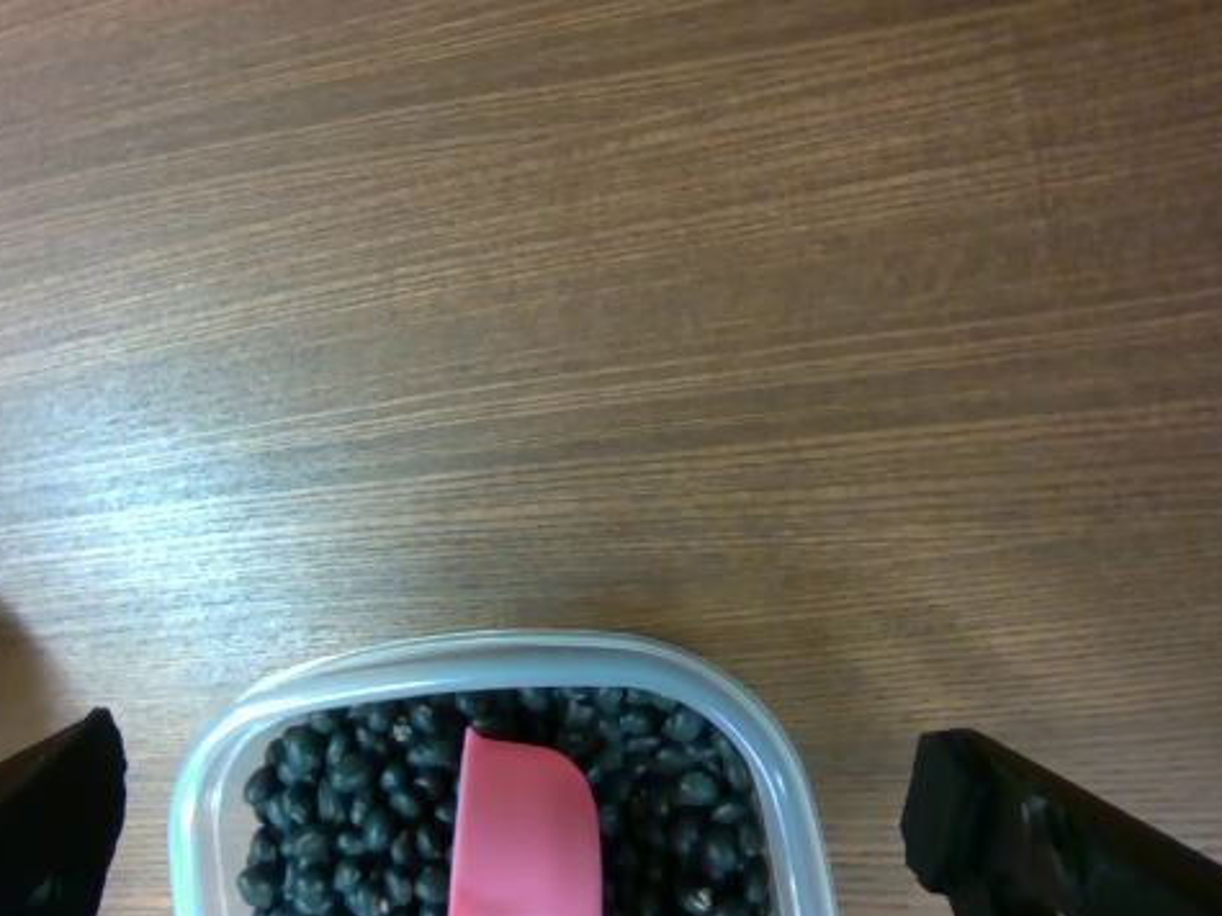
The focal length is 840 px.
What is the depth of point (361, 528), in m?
0.28
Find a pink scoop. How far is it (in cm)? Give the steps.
Location: (528, 824)
Opposite edges: (456, 828), (598, 828)
Size in the image = 598 - 456 = 142 px
Actual size ≈ 3.4 cm
Distance from the camera = focal length · actual size / size in the image = 840 · 3.4 / 142 = 20.1 cm
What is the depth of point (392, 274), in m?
0.28
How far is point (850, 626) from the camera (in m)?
0.24
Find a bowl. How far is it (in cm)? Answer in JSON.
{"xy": [500, 657], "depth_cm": 19.7}
